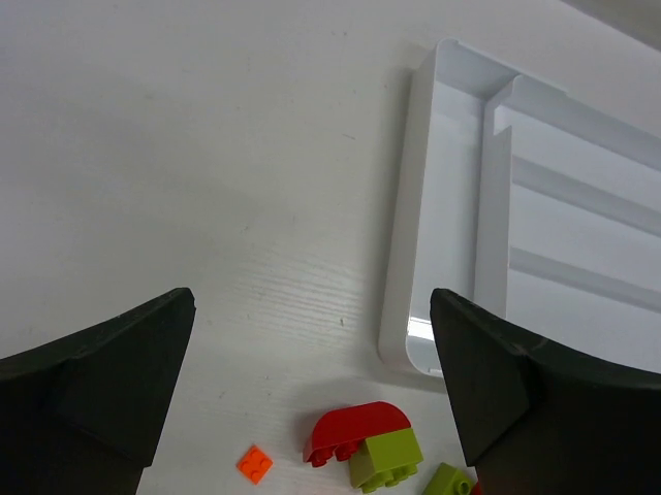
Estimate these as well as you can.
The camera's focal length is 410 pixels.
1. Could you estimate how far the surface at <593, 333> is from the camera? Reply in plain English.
Its depth is about 34.9 centimeters.
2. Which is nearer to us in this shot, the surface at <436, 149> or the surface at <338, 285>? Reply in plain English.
the surface at <338, 285>
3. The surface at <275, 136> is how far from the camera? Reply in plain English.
Approximately 30.4 centimeters.
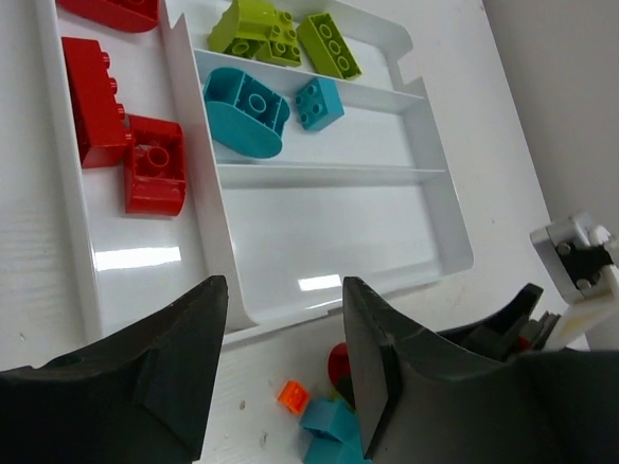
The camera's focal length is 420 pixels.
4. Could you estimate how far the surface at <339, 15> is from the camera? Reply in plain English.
Its depth is about 39.1 centimeters.
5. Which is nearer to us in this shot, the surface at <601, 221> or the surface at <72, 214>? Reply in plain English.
the surface at <72, 214>
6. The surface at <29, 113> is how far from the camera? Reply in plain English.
Approximately 23.0 centimeters.
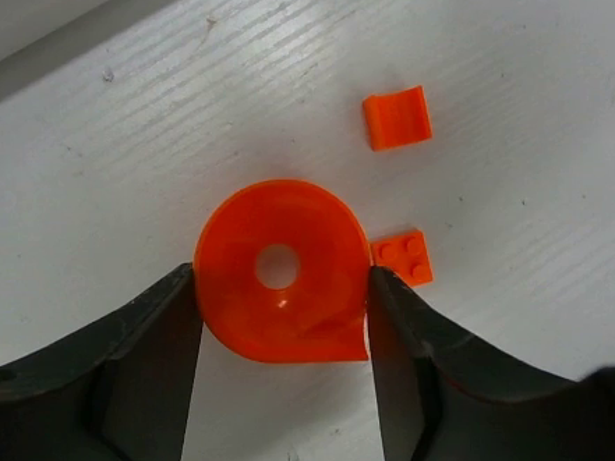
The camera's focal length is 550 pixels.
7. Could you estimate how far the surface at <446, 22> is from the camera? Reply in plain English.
Its depth is about 16.6 centimeters.
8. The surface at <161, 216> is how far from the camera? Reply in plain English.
Approximately 15.6 centimeters.
